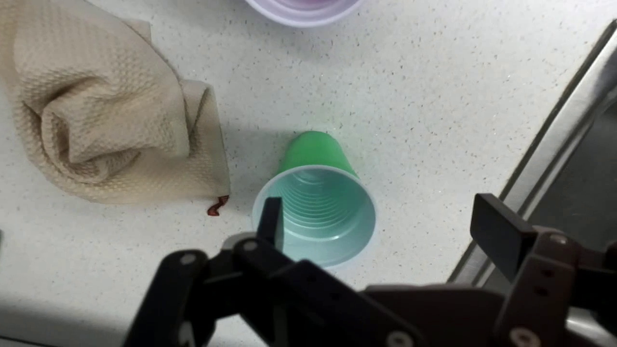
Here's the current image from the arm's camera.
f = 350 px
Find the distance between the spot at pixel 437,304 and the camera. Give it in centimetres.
about 9.0 centimetres
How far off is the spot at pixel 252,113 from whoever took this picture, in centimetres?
about 34.2 centimetres
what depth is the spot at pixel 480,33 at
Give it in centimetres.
about 30.5 centimetres
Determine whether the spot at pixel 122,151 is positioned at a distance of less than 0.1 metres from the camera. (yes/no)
no
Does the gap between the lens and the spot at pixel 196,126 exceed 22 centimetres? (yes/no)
yes
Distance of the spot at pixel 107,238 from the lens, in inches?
about 16.3 inches
